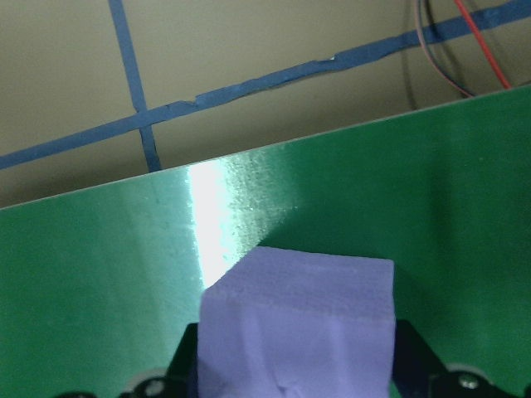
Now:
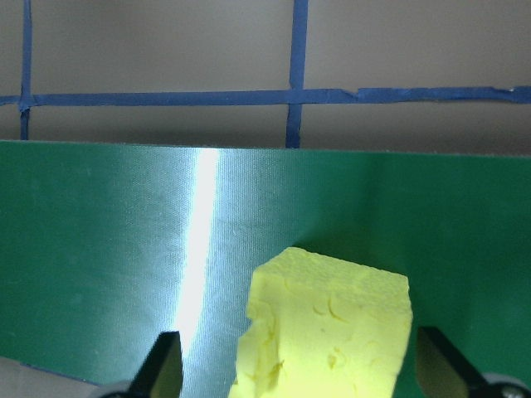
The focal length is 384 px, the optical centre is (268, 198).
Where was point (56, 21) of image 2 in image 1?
out of view
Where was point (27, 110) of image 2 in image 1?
out of view
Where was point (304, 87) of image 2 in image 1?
[148, 108]
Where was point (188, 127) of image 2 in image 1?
[60, 175]
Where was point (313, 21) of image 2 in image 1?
[136, 40]
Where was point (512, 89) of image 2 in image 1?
[333, 58]
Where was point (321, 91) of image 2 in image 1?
[164, 108]
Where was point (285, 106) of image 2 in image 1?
[137, 131]
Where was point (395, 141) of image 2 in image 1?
[243, 139]
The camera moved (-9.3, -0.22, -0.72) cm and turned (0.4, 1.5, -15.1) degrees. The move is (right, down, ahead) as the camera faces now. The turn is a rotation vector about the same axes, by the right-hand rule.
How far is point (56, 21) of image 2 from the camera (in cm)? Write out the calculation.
Match in image 1: out of view, so can't triangulate
Depth by eye ≈ 32.2 cm
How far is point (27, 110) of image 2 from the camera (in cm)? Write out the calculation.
Match in image 1: out of view, so can't triangulate
Depth by eye ≈ 33.6 cm
